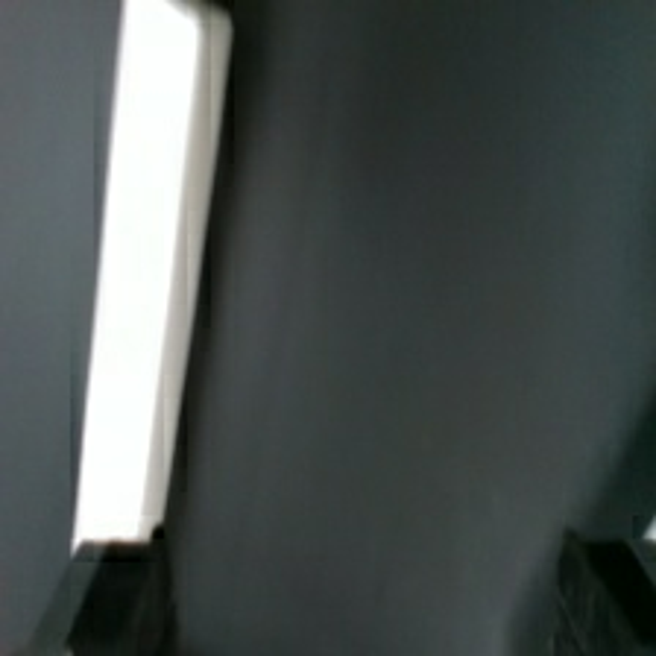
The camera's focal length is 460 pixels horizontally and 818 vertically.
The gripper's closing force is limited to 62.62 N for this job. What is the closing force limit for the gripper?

62.62 N

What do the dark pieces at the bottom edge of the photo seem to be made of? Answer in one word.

Plastic

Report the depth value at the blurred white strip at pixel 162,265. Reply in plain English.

The camera sees the blurred white strip at pixel 162,265 at a depth of 13.7 cm.

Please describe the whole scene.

A plain dark grey surface fills most of the view, with soft shading across it. A long, bright white object runs down the left side at a slight slant, and dark parts that look like gripper fingers show at the bottom left and bottom right. The picture is blurry, so fine detail is hard to make out.

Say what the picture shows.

A blurry close view of a dark grey surface with a long, bright white object on the left and dark gripper tips at the bottom corners.

